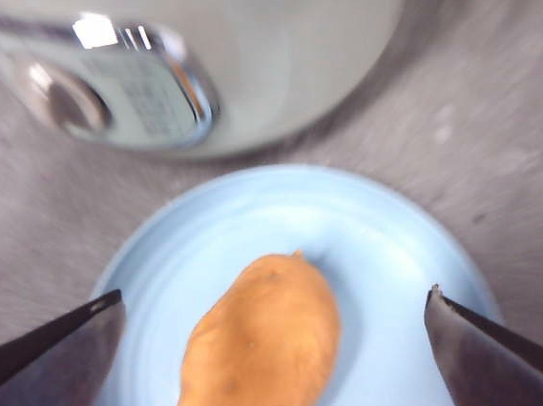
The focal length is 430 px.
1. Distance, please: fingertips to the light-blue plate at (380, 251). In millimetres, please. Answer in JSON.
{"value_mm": 115}
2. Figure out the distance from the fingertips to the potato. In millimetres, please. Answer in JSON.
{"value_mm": 45}
